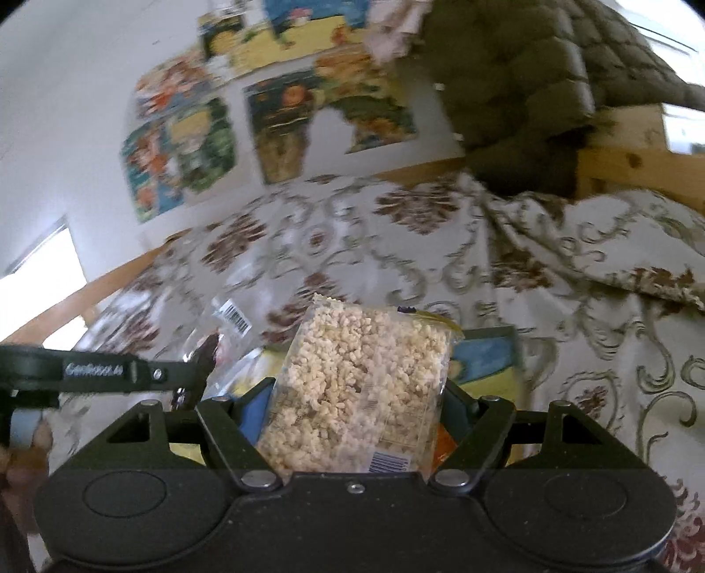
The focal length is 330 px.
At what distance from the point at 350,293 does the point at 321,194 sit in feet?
0.937

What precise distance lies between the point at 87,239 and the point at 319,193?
122.2 cm

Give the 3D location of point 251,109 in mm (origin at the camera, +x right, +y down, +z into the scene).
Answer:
(-355, -656, 931)

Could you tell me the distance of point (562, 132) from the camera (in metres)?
0.416

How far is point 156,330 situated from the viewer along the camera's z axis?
0.547m

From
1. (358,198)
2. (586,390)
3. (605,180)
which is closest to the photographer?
(586,390)

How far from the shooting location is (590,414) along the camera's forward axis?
7.82 inches

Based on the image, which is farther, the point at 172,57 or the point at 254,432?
the point at 172,57

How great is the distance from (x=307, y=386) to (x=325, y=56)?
1.120 m

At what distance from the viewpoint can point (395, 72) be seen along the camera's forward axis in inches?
34.38

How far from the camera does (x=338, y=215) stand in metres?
0.642

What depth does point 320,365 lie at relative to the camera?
134 millimetres

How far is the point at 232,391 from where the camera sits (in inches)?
16.00

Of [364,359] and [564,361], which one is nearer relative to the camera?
[364,359]

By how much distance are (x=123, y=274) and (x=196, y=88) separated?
0.702 m

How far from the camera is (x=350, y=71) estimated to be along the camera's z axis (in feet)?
2.881

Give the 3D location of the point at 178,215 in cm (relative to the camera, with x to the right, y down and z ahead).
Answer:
(-67.0, -33.3, 107.5)

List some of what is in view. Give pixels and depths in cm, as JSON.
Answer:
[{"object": "puffed-rice bag", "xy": [359, 379], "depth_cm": 12.8}]
